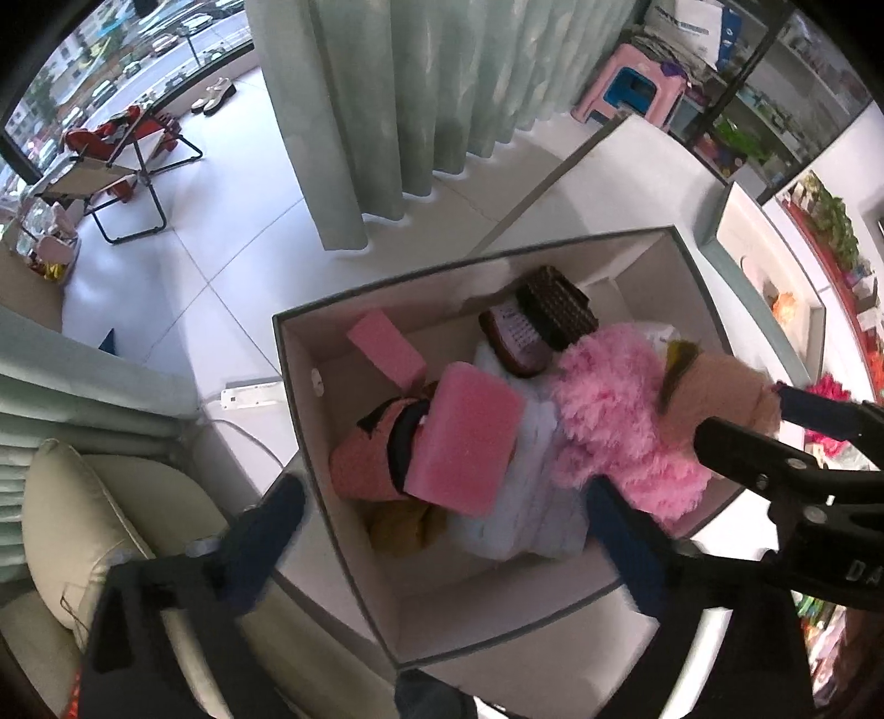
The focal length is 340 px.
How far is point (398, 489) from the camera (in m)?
0.166
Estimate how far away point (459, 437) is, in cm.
15.1
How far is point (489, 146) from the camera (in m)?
0.883
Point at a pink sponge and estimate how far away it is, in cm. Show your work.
Location: (464, 448)
Endpoints: (444, 507), (490, 375)
Span in pixels = √((490 - 444)² + (507 - 375)²) = 140 px
Actual span ≈ 6.4 cm
Distance = focal length · actual span / span in pixels = 340 · 6.4 / 140 = 15.5 cm
